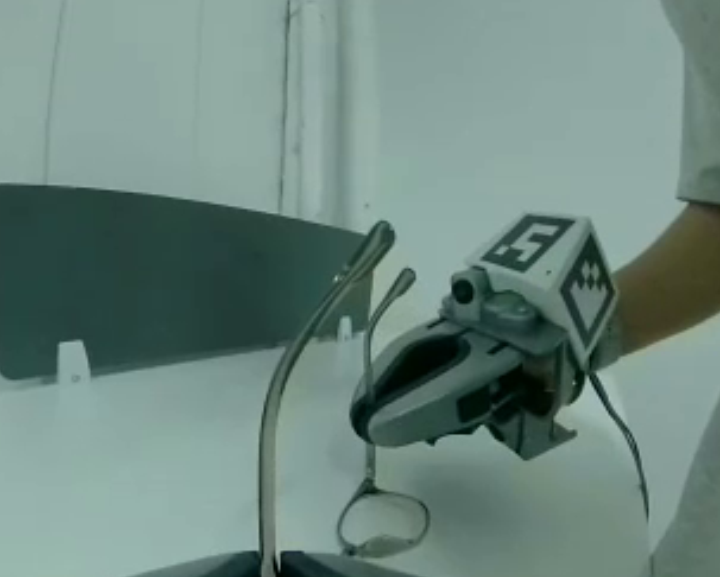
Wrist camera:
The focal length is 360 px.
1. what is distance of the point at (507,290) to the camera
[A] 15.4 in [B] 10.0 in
B
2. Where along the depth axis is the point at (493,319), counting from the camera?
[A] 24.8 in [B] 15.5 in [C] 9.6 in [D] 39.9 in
C
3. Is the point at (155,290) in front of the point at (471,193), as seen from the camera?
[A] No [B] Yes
B
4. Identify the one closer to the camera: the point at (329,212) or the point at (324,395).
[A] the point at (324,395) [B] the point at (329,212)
A
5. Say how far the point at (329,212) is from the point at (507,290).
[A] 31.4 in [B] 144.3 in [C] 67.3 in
A
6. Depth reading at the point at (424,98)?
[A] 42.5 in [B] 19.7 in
A
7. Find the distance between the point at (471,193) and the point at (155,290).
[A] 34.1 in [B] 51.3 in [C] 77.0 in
A
